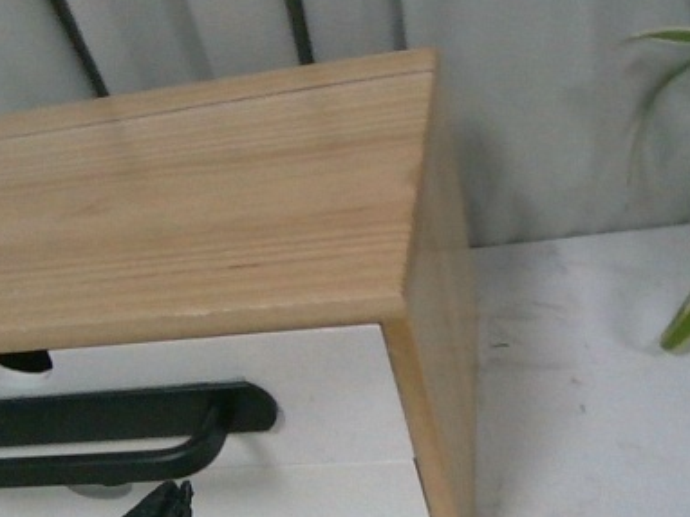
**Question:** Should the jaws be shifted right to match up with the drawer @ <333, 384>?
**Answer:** No.

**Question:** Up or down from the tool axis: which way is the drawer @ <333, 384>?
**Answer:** Down.

